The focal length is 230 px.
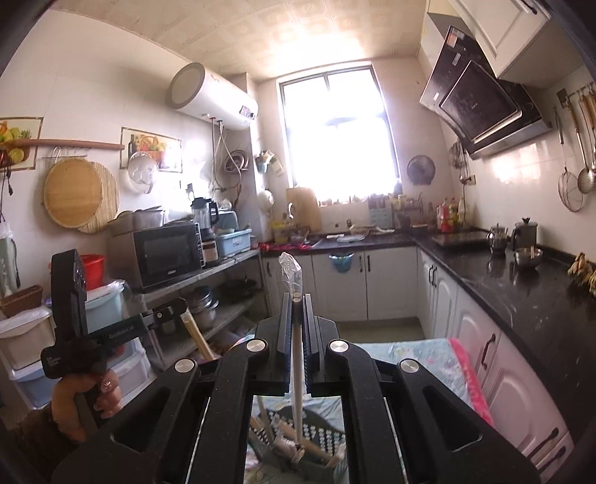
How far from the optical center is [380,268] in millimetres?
1620

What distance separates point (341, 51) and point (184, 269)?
97.03 inches

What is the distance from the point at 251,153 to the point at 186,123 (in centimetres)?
70.8

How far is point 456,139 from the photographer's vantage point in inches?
57.23

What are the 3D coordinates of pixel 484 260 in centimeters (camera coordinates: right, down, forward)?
(84.5, 6.9, 77.2)

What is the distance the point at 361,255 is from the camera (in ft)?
5.407

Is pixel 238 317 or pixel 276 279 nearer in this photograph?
pixel 238 317

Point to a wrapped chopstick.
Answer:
(298, 372)

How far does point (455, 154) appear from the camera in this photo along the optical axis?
60.46 inches

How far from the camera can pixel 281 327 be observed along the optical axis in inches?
3.55

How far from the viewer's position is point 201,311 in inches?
46.66

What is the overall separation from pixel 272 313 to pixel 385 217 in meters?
1.354

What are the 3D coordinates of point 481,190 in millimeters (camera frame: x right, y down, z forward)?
(1351, -396, 1224)

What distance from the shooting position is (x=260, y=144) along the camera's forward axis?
7.284 ft

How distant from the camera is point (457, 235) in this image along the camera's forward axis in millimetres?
1211

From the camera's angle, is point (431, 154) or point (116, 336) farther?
point (431, 154)

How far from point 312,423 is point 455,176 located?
7.158ft

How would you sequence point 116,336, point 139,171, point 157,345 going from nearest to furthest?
point 116,336 < point 157,345 < point 139,171
